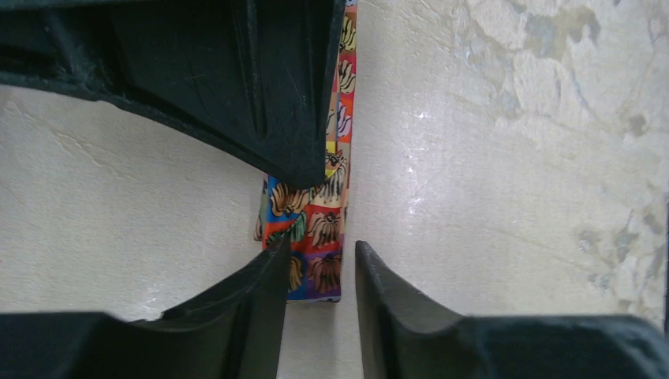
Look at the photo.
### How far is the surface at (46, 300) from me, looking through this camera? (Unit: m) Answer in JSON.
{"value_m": 0.151}

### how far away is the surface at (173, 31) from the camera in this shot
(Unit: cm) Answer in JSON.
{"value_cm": 8.8}

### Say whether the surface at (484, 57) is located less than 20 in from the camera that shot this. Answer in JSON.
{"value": true}

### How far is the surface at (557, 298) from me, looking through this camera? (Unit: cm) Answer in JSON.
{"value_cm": 18.4}

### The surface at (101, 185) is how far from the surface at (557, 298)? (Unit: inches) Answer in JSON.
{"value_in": 9.4}

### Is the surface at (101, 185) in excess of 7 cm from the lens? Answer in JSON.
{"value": true}

